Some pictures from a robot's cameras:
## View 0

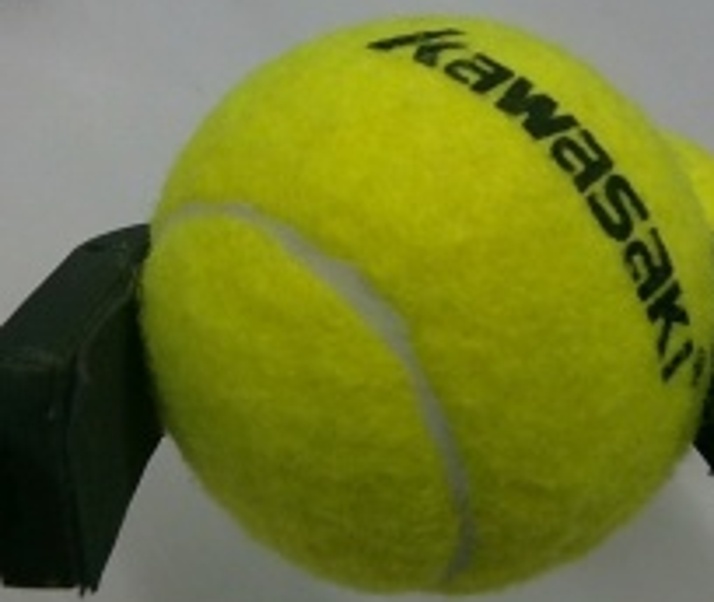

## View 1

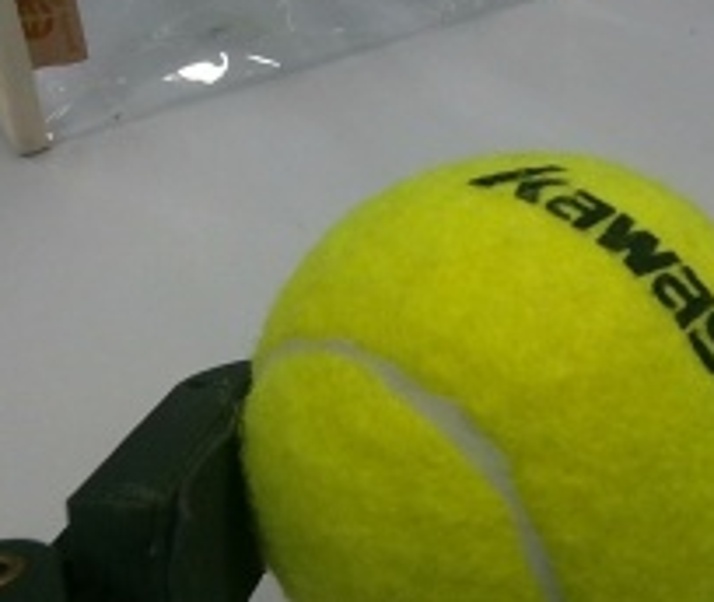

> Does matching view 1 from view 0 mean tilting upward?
Yes.
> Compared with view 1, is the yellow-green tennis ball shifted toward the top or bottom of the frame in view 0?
Top.
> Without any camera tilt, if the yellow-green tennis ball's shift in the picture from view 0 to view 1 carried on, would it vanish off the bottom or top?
Bottom.
